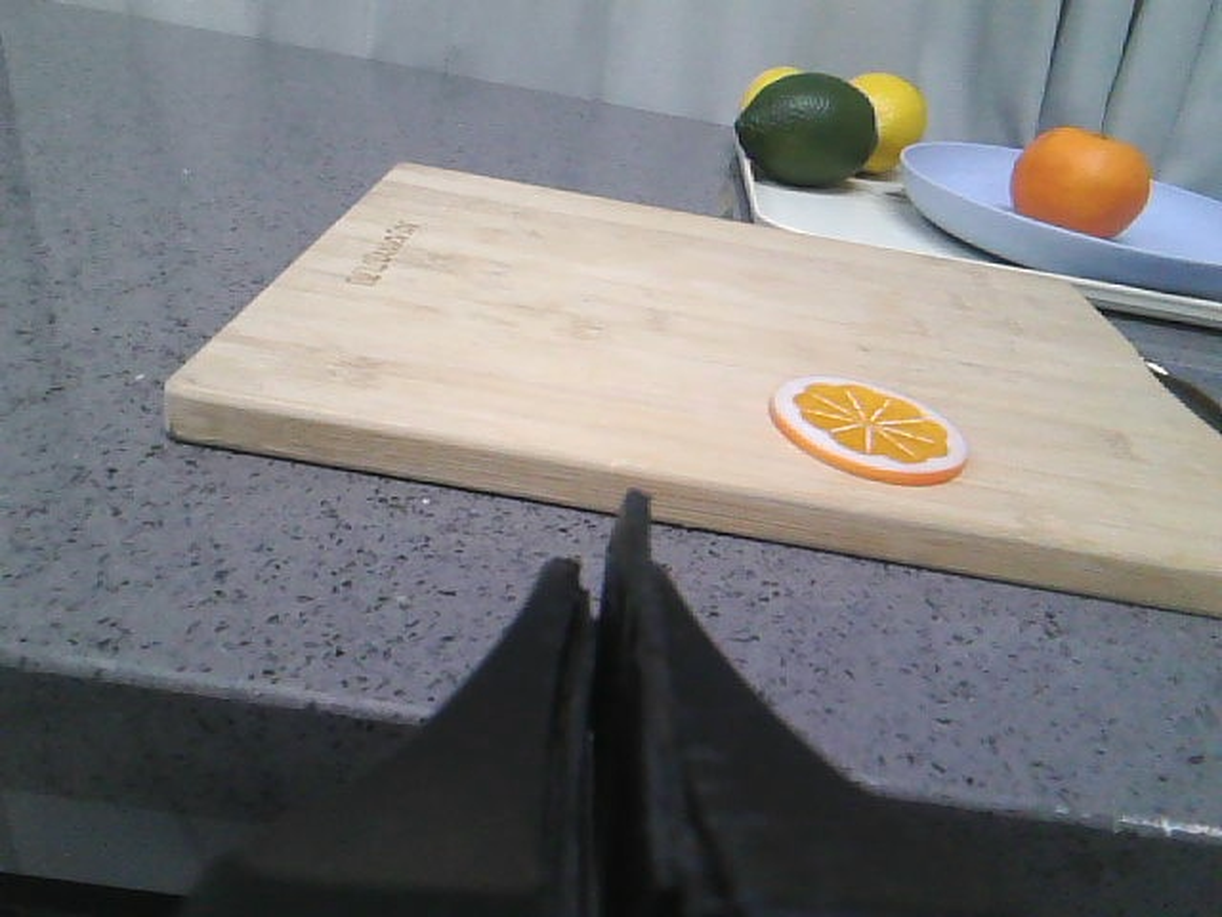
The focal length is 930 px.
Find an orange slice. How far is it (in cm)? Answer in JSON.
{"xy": [863, 428], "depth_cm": 27.8}
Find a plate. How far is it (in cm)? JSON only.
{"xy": [1138, 258], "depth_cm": 46.0}
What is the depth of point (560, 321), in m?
0.321
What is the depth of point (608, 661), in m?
0.113
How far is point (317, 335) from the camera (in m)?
0.284
